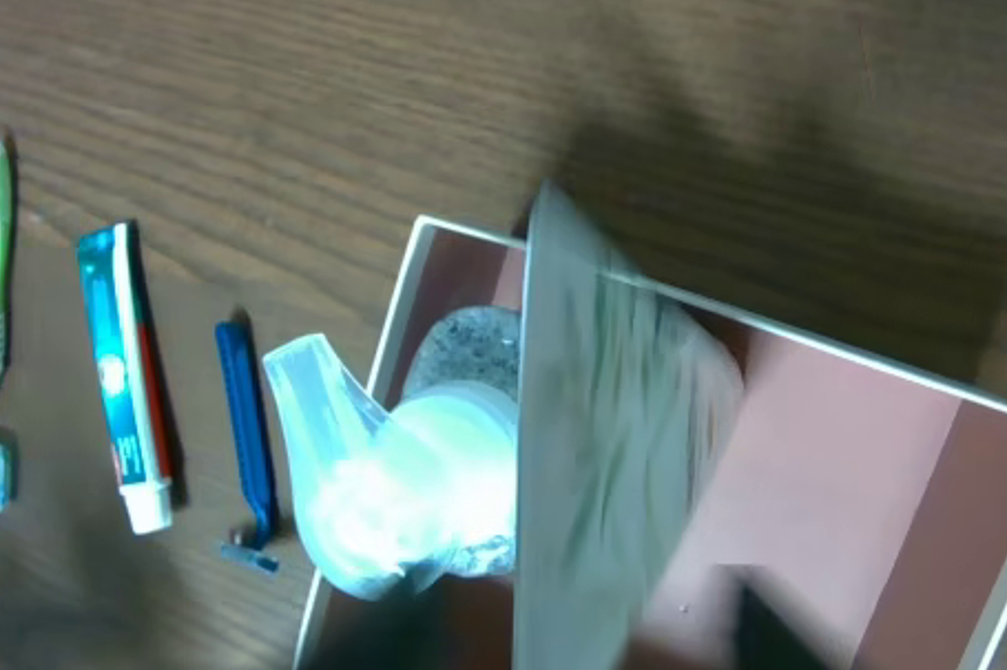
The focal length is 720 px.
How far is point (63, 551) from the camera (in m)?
0.37
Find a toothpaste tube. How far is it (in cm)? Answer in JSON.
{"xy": [111, 253], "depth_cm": 33.9}
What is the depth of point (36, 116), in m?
0.35
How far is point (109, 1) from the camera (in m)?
0.33
